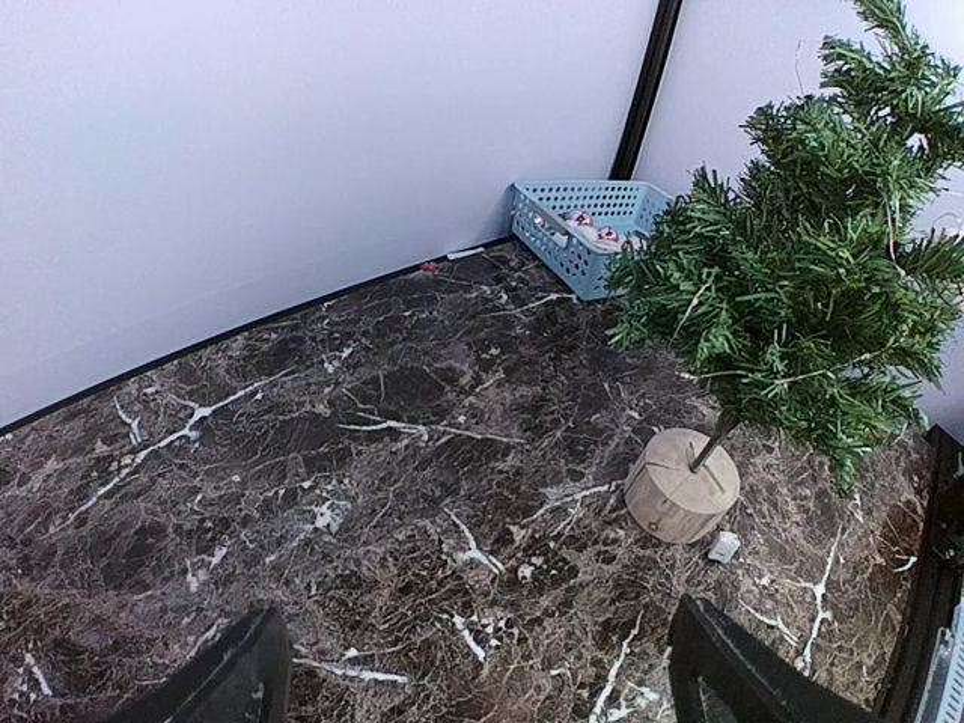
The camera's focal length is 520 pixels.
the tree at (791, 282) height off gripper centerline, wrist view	3.5 centimeters up
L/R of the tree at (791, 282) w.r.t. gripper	Right
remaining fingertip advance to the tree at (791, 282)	15.4 centimeters
